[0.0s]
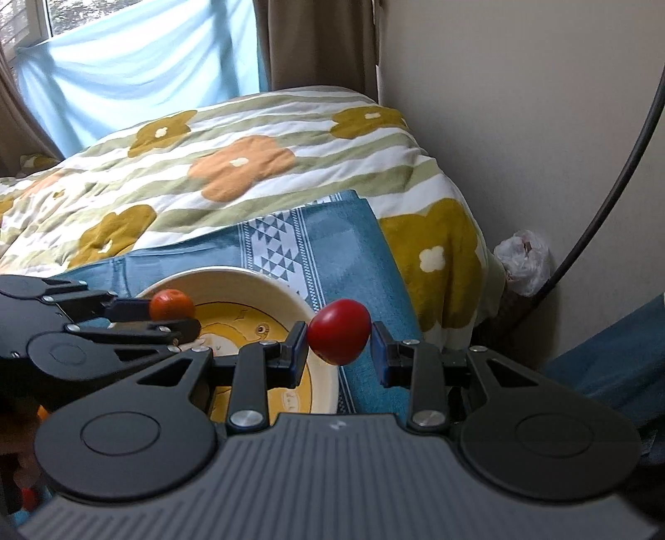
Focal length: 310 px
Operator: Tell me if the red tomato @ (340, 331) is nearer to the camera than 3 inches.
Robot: No
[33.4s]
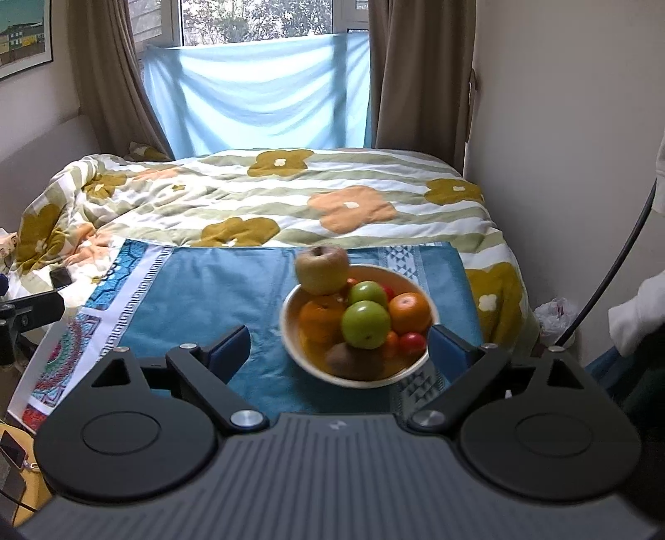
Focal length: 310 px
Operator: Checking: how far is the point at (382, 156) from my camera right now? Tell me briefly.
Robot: It's 52.6 inches away.
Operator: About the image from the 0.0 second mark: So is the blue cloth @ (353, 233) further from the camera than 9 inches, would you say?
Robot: Yes
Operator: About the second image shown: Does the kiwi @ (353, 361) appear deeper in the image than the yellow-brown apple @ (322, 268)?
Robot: No
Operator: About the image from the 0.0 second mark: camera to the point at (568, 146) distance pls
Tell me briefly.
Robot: The point at (568, 146) sits about 18.8 inches away.
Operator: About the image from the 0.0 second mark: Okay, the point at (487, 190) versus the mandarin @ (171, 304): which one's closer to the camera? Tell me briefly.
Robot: I'd say the mandarin @ (171, 304).
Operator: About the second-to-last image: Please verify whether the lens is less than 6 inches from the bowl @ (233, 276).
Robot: No
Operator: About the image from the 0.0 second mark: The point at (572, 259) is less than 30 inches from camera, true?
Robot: Yes
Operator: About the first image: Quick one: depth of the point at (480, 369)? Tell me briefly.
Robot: I'd say 3.0 inches.
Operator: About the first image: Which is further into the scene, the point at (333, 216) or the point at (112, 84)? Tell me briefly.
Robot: The point at (112, 84) is further.
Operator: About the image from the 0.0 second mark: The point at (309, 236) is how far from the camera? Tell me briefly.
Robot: Approximately 12.4 inches.
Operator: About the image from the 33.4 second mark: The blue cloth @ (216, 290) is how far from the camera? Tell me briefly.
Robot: Estimated at 18.6 inches.
